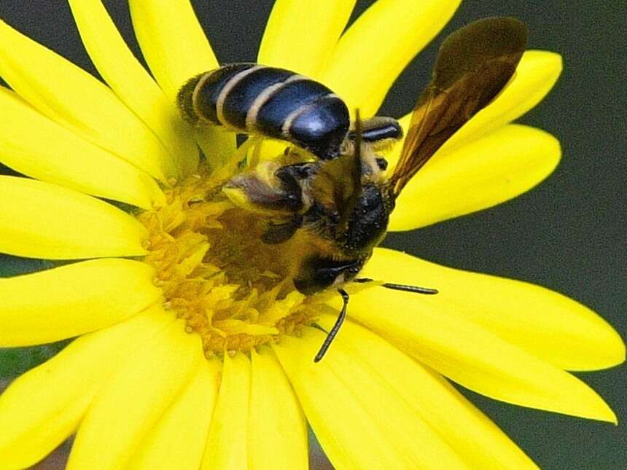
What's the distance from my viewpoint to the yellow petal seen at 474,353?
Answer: The distance between the camera and the yellow petal seen at 474,353 comes out to 3 inches.
